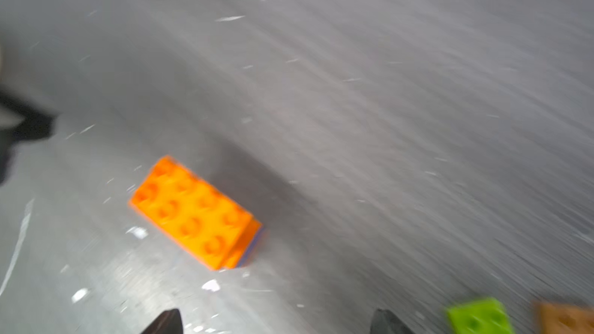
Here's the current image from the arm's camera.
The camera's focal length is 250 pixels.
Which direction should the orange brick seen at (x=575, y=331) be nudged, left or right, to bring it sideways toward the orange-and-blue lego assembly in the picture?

left

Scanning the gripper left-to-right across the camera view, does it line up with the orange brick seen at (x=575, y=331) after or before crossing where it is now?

after

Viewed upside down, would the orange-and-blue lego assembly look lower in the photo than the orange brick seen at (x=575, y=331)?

yes

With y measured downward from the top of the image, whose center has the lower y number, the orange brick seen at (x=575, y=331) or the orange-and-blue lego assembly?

the orange-and-blue lego assembly

